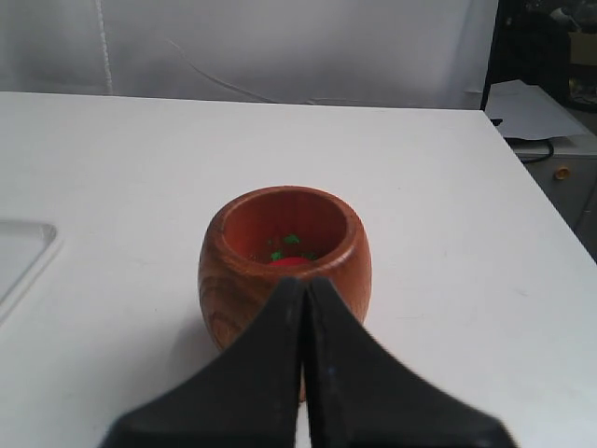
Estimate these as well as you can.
[INFO] the surface at (x=97, y=145) depth (inches): 22.0
[INFO] the surface at (x=96, y=400) depth (inches): 11.1
[INFO] the surface at (x=470, y=392) depth (inches): 11.7
[INFO] the surface at (x=292, y=25) depth (inches): 28.3
[INFO] the surface at (x=473, y=273) depth (inches): 15.4
